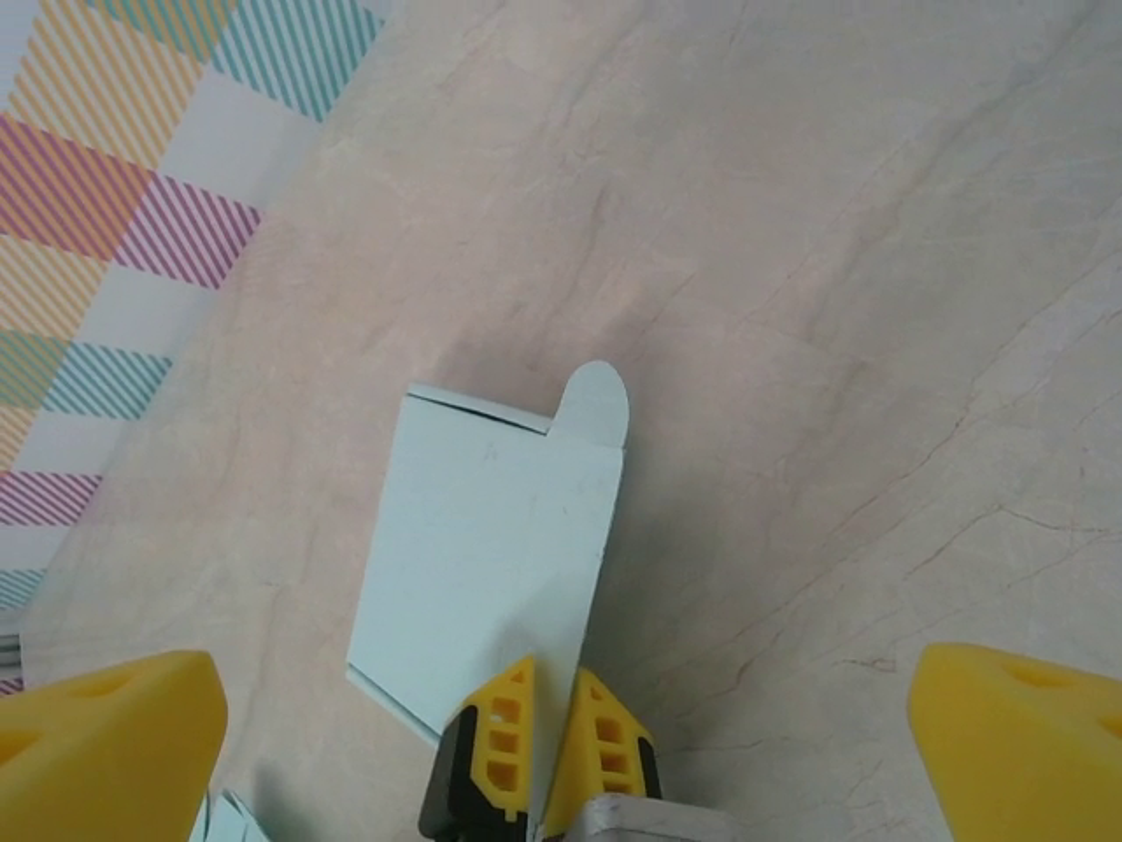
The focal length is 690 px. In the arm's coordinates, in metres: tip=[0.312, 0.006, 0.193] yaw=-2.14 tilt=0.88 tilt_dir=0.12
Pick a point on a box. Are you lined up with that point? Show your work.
Box: pixel (482, 535)
Where the gripper would land if lowered vertically: (888, 597)
Offset right in the image ≈ -0.152 m
Offset up in the image ≈ 0.024 m
Image right, in the arm's axes = (cos(yaw), sin(yaw)) = (cos(-2.14), sin(-2.14)) = (-0.539, -0.842)
Image up, in the arm's axes = (-sin(yaw), cos(yaw)) = (0.842, -0.539)
Move = offset right × image right + offset up × image up = -0.152 × (-0.539, -0.842) + 0.024 × (0.842, -0.539) = (0.102, 0.115) m
Goal = tip + move = (0.312, 0.006) + (0.102, 0.115) = (0.414, 0.121) m
Distance to move = √(0.102² + 0.115²) = 0.154 m
Lined up (within 0.02 m)? 0.154 ≥ 0.02, so no
